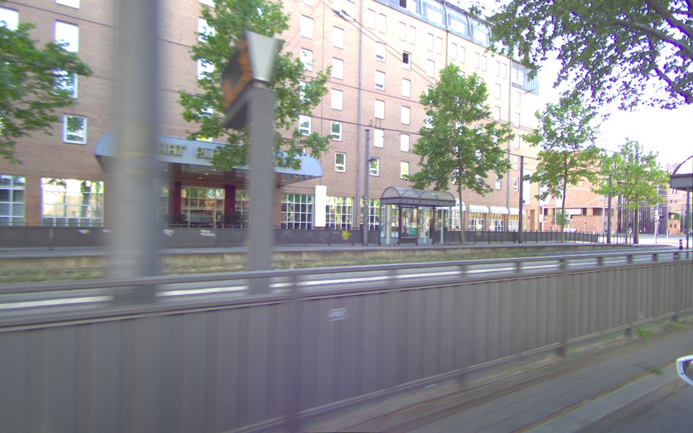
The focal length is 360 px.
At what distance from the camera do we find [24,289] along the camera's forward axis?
23.2 ft

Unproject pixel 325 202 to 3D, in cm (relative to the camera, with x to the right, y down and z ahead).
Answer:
(-218, -147, 3251)

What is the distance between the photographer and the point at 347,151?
33336mm

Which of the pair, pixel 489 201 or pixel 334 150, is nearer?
pixel 334 150

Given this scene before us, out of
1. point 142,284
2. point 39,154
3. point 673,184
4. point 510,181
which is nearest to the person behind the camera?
point 142,284

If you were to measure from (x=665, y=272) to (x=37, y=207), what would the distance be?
28845mm

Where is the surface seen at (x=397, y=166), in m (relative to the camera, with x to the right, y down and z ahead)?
(5.02, -5.22, 36.57)

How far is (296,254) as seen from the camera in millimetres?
14285

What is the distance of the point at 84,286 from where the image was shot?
7.40 m

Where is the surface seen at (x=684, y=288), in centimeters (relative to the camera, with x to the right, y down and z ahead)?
(491, 98, 521)

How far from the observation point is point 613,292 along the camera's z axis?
4.02 meters

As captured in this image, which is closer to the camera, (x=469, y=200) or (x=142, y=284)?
(x=142, y=284)

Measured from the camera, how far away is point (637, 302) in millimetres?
4418

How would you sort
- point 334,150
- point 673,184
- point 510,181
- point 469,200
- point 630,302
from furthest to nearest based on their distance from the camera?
point 510,181
point 469,200
point 334,150
point 673,184
point 630,302

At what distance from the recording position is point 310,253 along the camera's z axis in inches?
575

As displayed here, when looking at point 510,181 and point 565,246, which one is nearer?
point 565,246

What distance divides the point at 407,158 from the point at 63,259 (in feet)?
103

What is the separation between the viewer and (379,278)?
734 cm

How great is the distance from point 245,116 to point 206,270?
7.35 meters

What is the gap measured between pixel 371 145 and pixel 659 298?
31.3m

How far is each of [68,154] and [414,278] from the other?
977 inches

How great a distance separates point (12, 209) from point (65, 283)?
63.5 feet

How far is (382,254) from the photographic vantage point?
15.9 metres
